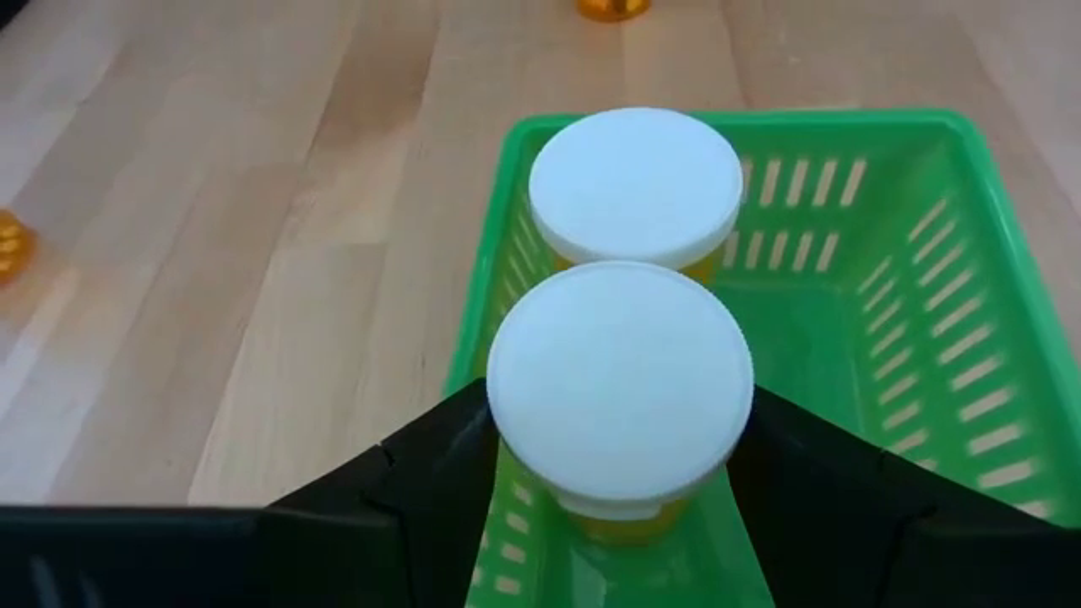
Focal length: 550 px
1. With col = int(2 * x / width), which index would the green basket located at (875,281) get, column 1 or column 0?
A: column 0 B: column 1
B
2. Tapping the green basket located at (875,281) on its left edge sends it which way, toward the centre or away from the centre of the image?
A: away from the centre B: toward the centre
A
